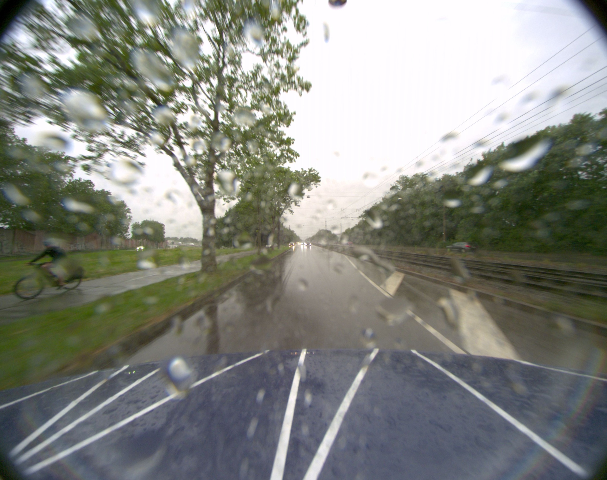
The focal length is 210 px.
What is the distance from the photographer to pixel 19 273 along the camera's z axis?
545 inches

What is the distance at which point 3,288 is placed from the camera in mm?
8371

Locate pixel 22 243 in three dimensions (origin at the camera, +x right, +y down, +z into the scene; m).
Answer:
(-42.70, 0.23, 32.28)

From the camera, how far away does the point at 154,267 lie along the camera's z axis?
1441cm

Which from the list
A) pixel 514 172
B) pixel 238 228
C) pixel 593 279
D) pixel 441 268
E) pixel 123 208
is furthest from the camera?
pixel 123 208

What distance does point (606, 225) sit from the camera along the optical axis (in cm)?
1886

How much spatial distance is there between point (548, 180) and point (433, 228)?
21.0 metres

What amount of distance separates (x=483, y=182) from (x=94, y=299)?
49.2 metres

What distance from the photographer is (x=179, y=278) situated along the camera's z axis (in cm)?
1022

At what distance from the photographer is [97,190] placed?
155ft

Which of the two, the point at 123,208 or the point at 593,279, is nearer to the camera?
the point at 593,279

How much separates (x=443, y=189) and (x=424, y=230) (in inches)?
352

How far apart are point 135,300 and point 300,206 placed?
24.0 metres

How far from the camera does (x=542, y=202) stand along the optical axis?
77.6ft

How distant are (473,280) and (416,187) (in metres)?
47.4

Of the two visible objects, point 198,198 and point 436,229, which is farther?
point 436,229

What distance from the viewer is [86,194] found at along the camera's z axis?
148ft

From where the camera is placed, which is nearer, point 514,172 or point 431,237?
point 514,172

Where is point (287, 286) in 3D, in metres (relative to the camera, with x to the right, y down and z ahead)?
(-0.63, 1.65, 8.09)

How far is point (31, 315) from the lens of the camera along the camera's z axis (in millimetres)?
5475

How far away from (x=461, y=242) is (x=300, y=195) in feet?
91.4

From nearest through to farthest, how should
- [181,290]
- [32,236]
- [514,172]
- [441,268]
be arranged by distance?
[181,290] < [441,268] < [514,172] < [32,236]

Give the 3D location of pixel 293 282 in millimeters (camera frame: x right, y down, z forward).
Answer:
(-474, 1619, 8728)
